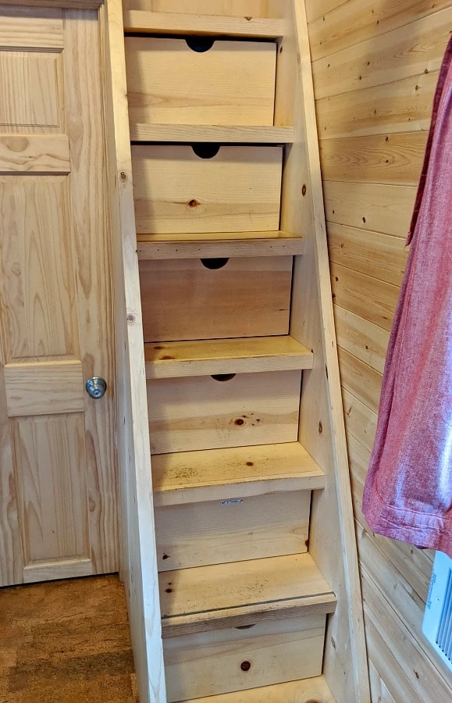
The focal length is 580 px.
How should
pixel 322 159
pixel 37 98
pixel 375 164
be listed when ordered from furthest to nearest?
1. pixel 37 98
2. pixel 322 159
3. pixel 375 164

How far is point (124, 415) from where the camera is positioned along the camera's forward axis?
156cm

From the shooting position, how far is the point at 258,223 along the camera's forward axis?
4.99 feet

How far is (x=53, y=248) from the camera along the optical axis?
68.4 inches

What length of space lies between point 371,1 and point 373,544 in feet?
3.52

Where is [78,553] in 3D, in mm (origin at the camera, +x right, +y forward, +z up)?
(-514, 2037, -703)

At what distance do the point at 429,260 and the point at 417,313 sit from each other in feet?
0.24

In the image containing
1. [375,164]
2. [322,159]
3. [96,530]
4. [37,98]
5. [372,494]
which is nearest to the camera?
[372,494]

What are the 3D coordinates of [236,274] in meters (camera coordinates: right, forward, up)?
(0.03, 1.46, 0.19)

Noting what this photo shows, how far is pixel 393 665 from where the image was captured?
117cm

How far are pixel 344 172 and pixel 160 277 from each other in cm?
49

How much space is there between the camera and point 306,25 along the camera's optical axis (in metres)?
1.38

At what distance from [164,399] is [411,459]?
74 cm

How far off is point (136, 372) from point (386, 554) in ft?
2.05

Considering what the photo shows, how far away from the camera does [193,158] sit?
1411 mm

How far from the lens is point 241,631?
4.49 ft

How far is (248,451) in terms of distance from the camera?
148 centimetres

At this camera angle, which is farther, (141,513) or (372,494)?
(141,513)

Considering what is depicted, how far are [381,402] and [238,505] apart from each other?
64 cm

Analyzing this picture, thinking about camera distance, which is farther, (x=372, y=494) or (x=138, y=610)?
(x=138, y=610)

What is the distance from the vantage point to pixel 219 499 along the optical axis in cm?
133

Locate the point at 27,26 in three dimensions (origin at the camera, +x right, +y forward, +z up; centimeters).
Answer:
(-52, 154, 86)
